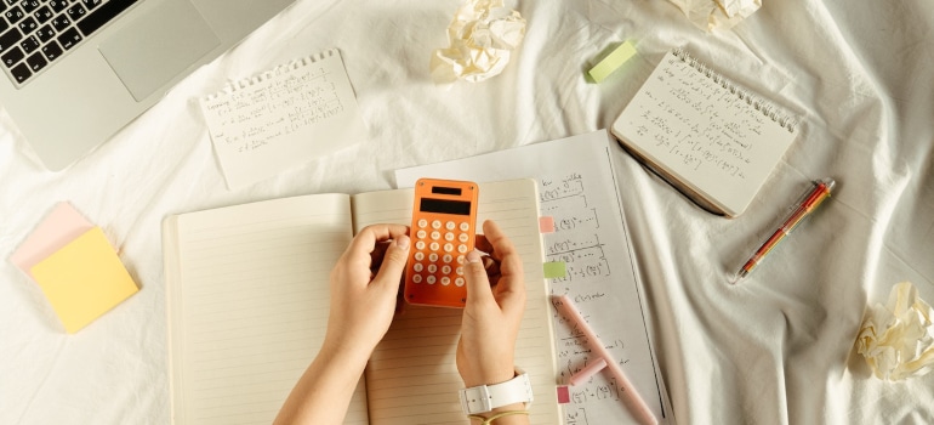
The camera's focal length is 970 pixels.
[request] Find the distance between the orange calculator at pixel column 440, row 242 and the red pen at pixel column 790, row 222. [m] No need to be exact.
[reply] Straight line: 0.34m.
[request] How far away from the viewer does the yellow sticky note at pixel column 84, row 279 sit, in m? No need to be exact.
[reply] Its depth is about 0.96m.
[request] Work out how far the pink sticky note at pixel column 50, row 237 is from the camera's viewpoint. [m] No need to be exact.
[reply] Somewhere near 0.97m.
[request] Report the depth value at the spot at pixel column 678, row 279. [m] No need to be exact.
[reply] 0.94m from the camera.
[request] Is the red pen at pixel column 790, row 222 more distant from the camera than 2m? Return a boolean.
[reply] false
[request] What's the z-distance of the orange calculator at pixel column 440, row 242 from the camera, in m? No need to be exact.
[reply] Depth: 0.89m.
